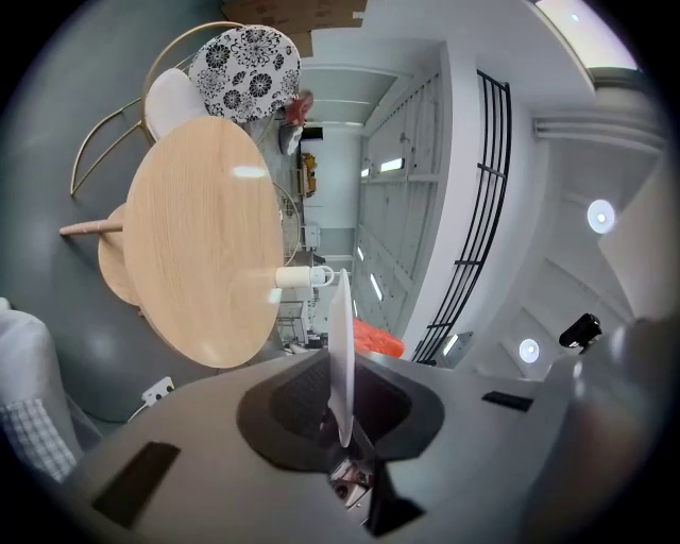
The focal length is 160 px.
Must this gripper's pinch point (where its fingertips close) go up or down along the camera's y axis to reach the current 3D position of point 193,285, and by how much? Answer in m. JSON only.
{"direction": "up", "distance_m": 0.031}

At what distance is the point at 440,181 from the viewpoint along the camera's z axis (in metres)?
1.611

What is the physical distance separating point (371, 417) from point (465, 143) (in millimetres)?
2428

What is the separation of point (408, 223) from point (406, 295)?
1.370 m

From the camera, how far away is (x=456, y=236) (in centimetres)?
177.9

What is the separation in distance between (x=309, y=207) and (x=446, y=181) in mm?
4387

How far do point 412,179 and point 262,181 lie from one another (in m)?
2.702

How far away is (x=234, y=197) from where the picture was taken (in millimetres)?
287

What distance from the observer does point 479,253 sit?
2051 millimetres

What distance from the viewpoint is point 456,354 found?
3.317 meters

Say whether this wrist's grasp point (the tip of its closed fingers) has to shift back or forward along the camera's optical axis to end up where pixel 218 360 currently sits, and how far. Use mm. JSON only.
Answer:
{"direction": "forward", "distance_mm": 108}

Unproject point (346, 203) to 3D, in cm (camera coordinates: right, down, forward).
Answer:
(25.2, -222.2, 511.9)

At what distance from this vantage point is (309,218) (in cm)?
528.0

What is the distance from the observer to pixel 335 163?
4519 mm

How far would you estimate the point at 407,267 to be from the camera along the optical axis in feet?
9.469

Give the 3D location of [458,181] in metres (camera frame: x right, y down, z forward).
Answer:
(1.389, -1.038, 1.477)

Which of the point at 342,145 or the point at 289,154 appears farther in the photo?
the point at 342,145

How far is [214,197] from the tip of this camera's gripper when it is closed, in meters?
0.309

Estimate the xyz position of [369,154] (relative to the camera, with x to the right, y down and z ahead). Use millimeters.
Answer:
(953, -3690, 4437)

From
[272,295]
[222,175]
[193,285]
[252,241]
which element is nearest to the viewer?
[193,285]

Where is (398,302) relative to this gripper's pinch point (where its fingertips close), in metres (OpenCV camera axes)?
(1.218, 0.614, 3.045)

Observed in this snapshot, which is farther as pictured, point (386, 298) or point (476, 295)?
point (386, 298)

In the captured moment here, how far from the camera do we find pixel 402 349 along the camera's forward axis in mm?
133

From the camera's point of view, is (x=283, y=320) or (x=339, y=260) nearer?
(x=283, y=320)

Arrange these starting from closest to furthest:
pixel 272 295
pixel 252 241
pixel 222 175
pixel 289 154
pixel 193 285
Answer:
pixel 193 285, pixel 222 175, pixel 252 241, pixel 272 295, pixel 289 154

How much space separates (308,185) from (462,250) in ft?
15.205

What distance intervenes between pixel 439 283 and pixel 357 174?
4.264 m
